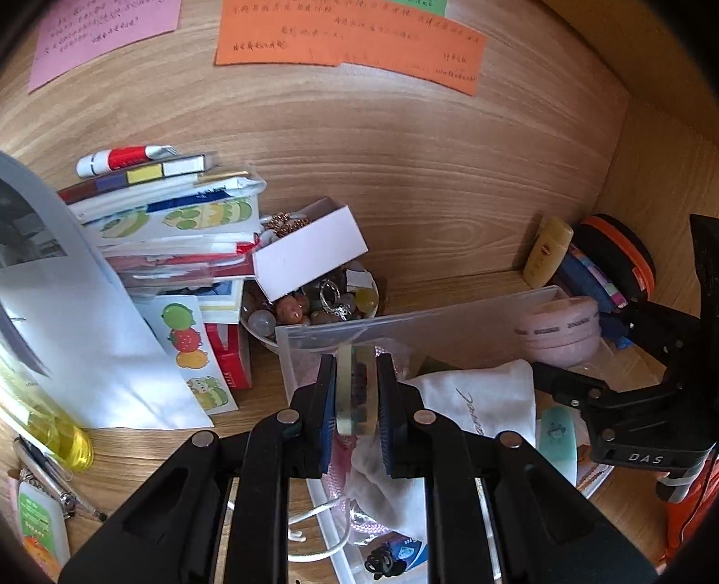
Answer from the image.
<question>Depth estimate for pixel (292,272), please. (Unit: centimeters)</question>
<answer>Maybe 17.3 centimeters.</answer>
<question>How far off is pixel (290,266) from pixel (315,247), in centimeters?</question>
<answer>Around 1.9 centimeters.</answer>
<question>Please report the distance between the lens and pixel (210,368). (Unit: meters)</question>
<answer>It's 0.150 meters away.</answer>
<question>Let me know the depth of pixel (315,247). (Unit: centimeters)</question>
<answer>Around 17.0 centimeters.</answer>
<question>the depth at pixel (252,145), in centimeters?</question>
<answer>17.7 centimeters, roughly.</answer>
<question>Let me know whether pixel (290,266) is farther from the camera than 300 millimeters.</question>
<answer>No.</answer>
